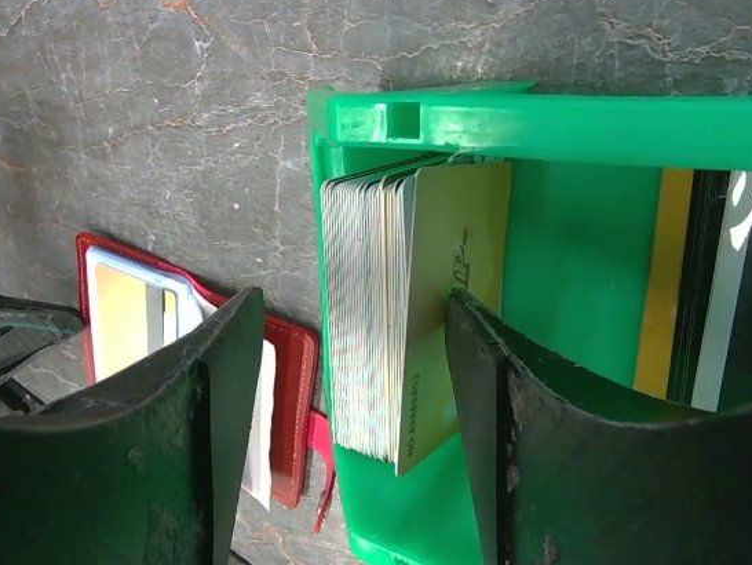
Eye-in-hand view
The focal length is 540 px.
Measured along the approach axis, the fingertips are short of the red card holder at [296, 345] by 3.3 cm.
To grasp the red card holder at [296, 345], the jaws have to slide left.
